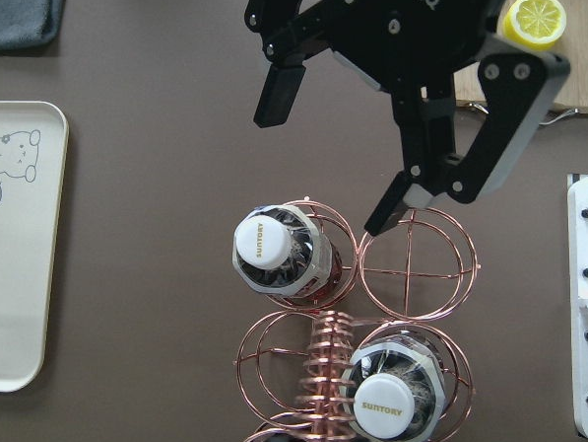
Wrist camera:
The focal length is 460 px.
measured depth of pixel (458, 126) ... 0.499 metres.
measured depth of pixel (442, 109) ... 0.191 metres.
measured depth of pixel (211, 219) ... 0.486 metres.
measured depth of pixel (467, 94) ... 0.491 metres.
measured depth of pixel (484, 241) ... 0.477 metres.
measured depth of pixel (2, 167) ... 0.498 metres.
